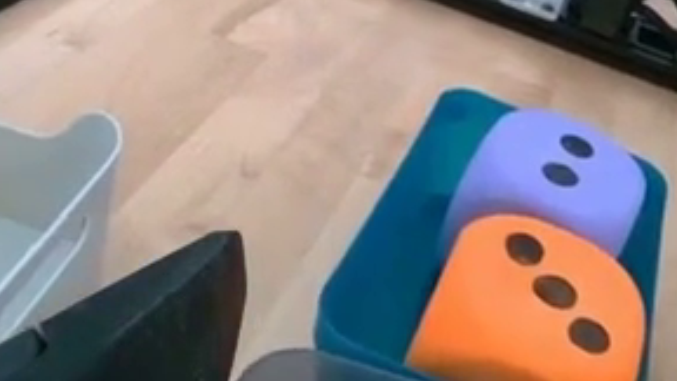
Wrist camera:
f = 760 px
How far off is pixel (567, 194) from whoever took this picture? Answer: Looks like 333 mm.
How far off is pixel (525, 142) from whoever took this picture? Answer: Looks like 355 mm.
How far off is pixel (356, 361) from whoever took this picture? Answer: Looks like 266 mm.
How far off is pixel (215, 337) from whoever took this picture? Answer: Looks like 97 mm.
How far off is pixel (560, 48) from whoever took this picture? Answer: Looks like 591 mm.
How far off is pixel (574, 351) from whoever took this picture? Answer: Looks like 270 mm.
